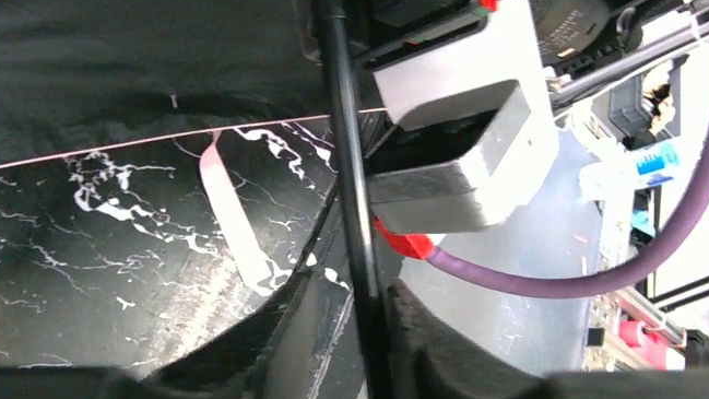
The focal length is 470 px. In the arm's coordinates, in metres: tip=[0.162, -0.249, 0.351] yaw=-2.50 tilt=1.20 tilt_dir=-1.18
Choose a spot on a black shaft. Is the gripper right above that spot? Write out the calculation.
Black shaft: at (369, 296)
Where the gripper would land: (145, 313)
Offset right in the image ≈ -0.013 m (as if seen from straight overhead; perspective puts the point's pixel right of the landing spot)
Offset up in the image ≈ -0.010 m (as if seen from straight overhead; perspective puts the point's pixel above the landing spot)
Image right, in the arm's axes = (cos(yaw), sin(yaw)) = (cos(-2.50), sin(-2.50)) = (-0.801, -0.598)
Image up, in the arm's axes = (-sin(yaw), cos(yaw)) = (0.598, -0.801)
Move = offset right × image right + offset up × image up = -0.013 × (-0.801, -0.598) + (-0.010) × (0.598, -0.801) = (0.004, 0.016) m
Goal = tip + move = (0.162, -0.249) + (0.004, 0.016) = (0.166, -0.233) m
Distance to move = √(0.004² + 0.016²) = 0.016 m
Lined up (within 0.02 m)? 0.016 < 0.02, so yes
